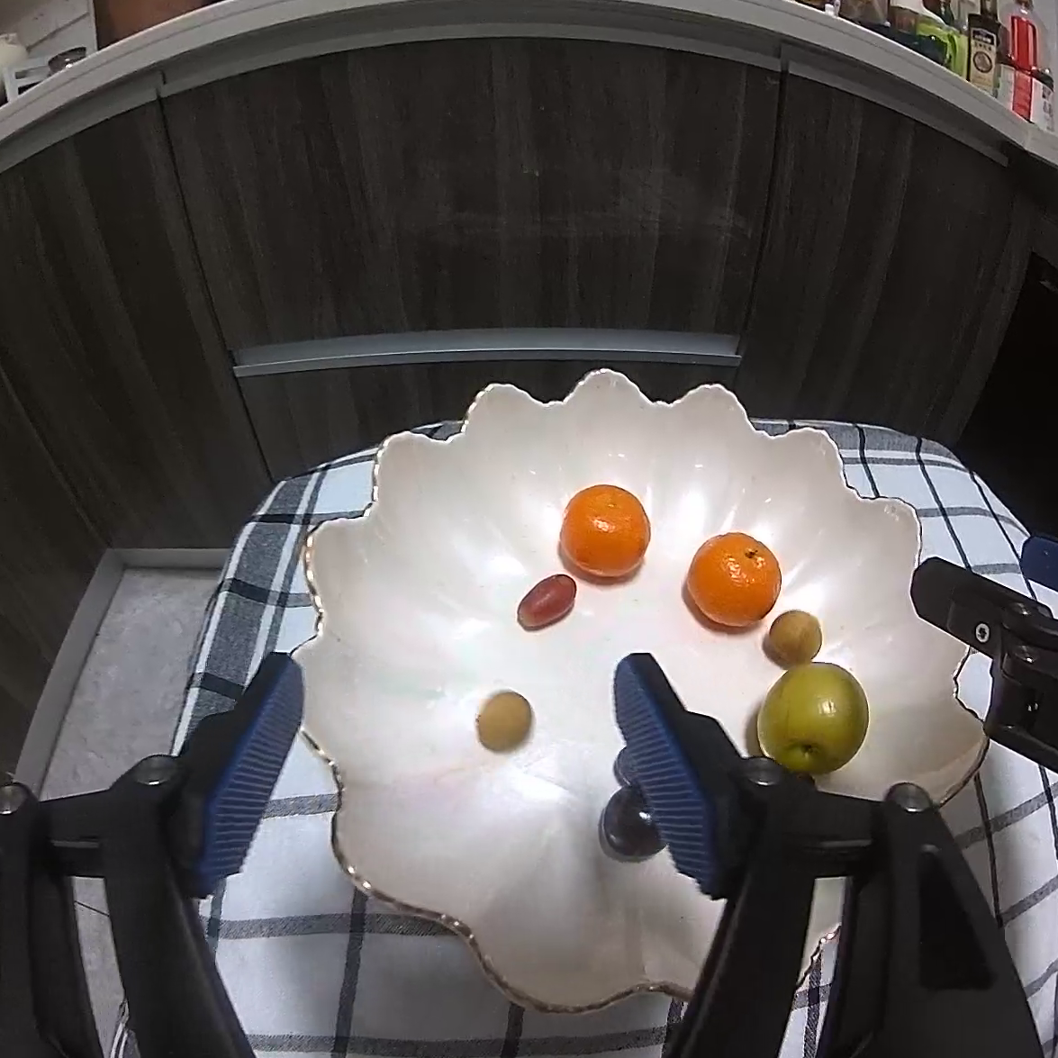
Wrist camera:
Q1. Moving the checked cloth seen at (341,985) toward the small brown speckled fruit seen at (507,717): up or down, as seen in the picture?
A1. up

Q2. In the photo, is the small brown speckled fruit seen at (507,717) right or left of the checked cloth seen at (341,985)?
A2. right

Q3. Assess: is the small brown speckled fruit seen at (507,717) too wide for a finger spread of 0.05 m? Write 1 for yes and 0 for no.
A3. 0

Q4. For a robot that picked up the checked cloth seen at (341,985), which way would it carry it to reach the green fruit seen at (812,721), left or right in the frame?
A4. right

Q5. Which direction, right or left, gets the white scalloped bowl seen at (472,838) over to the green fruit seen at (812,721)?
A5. right

